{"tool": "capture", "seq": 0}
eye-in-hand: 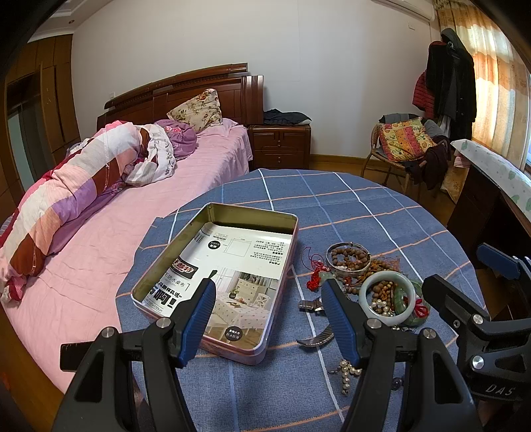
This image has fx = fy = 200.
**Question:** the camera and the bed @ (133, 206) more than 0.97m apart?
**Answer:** no

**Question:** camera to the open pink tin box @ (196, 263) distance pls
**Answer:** 0.271m

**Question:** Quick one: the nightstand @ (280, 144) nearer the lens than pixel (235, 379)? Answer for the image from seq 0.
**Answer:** no

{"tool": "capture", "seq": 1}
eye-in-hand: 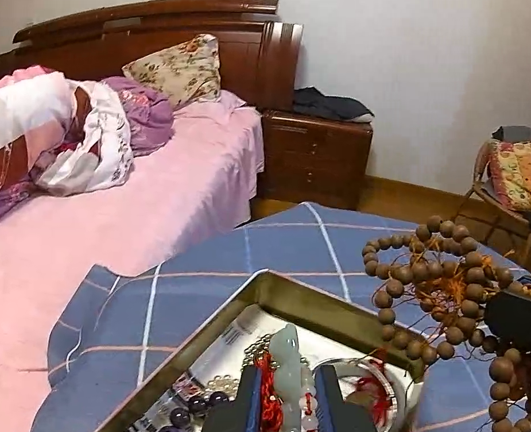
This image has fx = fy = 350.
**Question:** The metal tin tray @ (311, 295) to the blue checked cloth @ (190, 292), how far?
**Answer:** 0.108m

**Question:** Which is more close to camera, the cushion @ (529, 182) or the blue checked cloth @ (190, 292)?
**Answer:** the blue checked cloth

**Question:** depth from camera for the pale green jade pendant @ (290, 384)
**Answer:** 0.108m

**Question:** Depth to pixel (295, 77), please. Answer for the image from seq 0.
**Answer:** 1.545m

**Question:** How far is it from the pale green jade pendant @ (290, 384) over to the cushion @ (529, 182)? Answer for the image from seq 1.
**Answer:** 1.521m

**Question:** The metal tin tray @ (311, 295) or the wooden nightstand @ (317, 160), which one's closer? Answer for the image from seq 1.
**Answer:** the metal tin tray

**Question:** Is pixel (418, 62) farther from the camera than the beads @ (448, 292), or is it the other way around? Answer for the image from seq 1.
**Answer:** pixel (418, 62)

